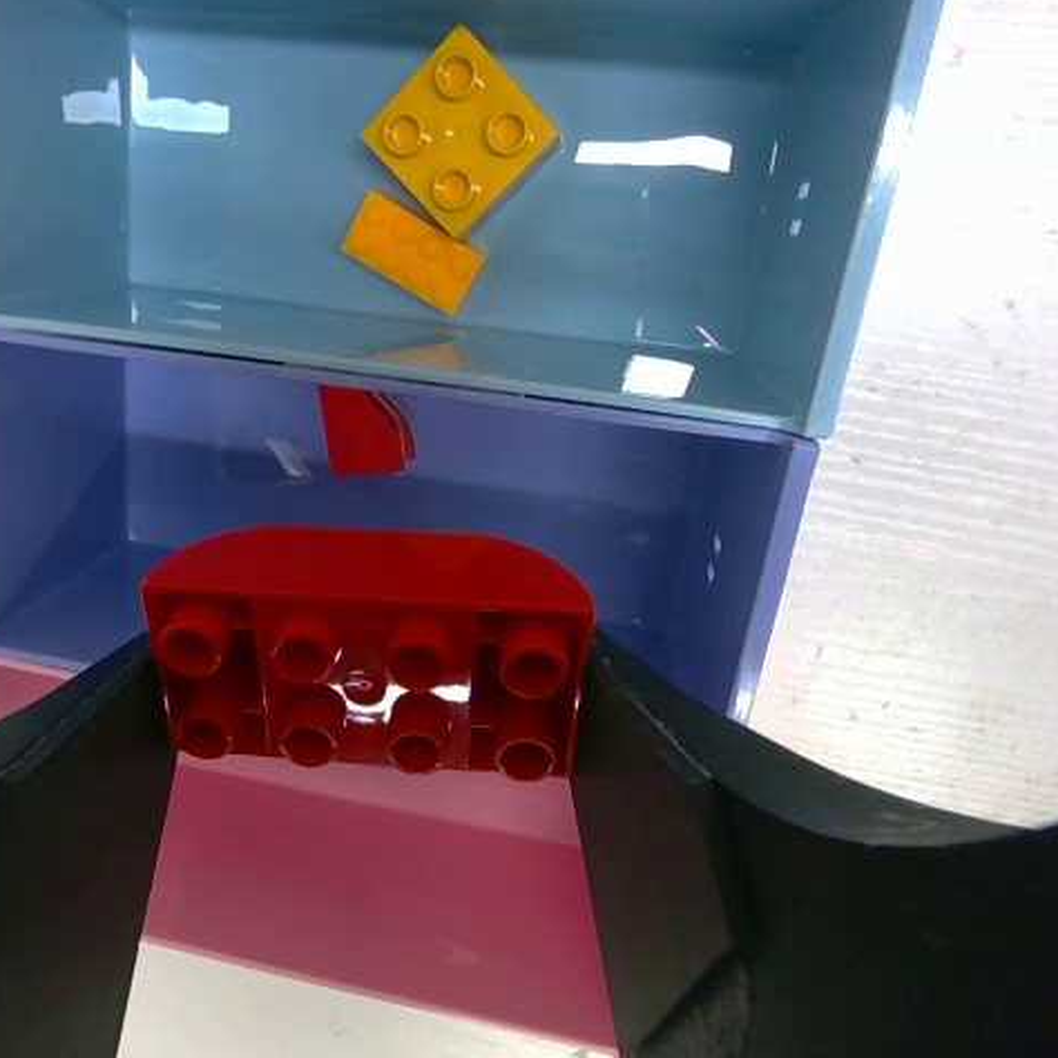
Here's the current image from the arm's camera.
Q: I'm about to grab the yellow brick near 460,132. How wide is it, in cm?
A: Just about 3.1cm.
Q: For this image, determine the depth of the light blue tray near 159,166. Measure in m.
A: Somewhere near 0.224m.
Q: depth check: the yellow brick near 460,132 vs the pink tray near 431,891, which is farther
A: The pink tray, I'd say.
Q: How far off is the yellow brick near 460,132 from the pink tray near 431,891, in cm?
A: Around 19.1cm.
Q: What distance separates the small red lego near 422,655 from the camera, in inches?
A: About 4.8in from the camera.
